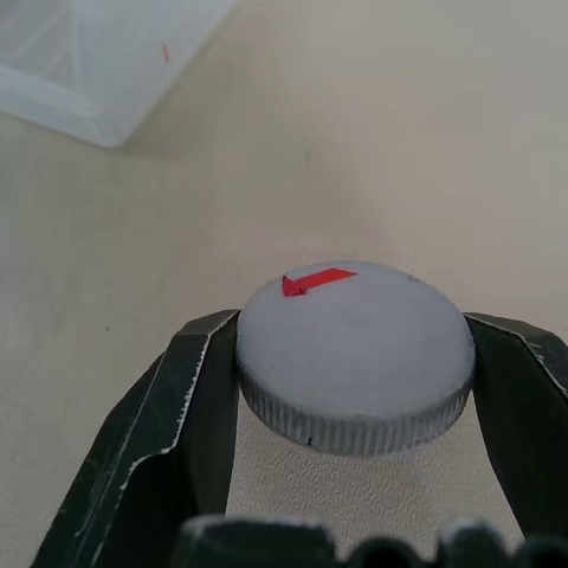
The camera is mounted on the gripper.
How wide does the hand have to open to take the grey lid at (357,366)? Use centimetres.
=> It measures about 4.3cm.
